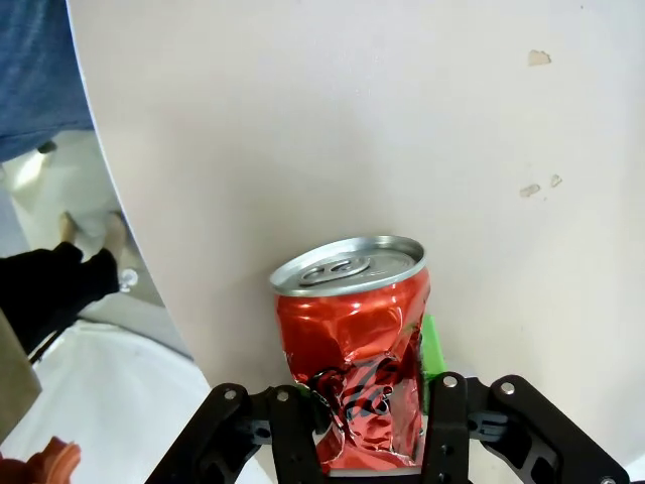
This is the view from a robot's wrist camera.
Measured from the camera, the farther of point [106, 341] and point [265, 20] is point [106, 341].
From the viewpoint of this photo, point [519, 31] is 11.7 cm away.
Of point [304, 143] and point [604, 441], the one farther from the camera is point [604, 441].
